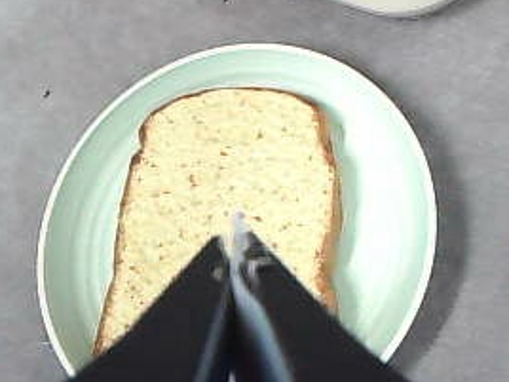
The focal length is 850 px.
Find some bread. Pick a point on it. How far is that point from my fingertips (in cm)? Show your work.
Where the fingertips would meet: at (234, 257), depth ≈ 13.4 cm
Bread: at (223, 152), depth ≈ 43.0 cm
Forward = object depth - fingertip depth = 43.0 - 13.4 = 29.6 cm
Right of the fingertips ≈ -0.6 cm
Down from the fingertips ≈ 0.5 cm
Distance = √(forward² + right² + down²) = √(29.6² + (-0.6)² + 0.5²) = 29.6 cm
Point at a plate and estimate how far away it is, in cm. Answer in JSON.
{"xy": [386, 238], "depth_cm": 40.0}
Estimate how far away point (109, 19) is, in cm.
53.3
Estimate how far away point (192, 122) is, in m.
0.445
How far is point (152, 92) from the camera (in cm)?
46.9
